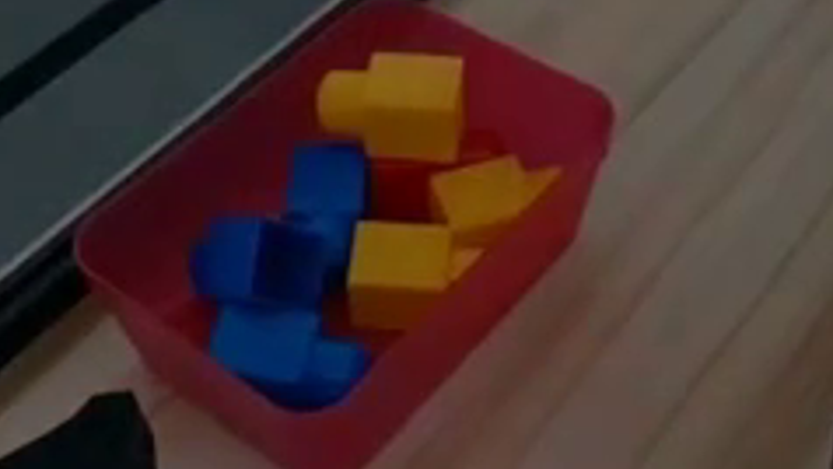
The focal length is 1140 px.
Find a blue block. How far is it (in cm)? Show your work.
Position in the image: (260, 257)
Edge pixels: (194, 257), (324, 266)
Size in the image = √((324 − 194)² + (266 − 257)²) = 130 px
Real size ≈ 5.0 cm
Depth = focal length × real size ÷ size in the image = 1140 × 5.0 ÷ 130 = 43.8 cm
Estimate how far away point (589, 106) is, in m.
0.445
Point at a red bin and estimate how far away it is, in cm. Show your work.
Position in the image: (222, 169)
Edge pixels: (236, 100), (485, 331)
Size in the image = √((485 − 236)² + (331 − 100)²) = 340 px
Real size ≈ 13.4 cm
Depth = focal length × real size ÷ size in the image = 1140 × 13.4 ÷ 340 = 44.9 cm
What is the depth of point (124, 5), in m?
1.994
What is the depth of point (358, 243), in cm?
44.3
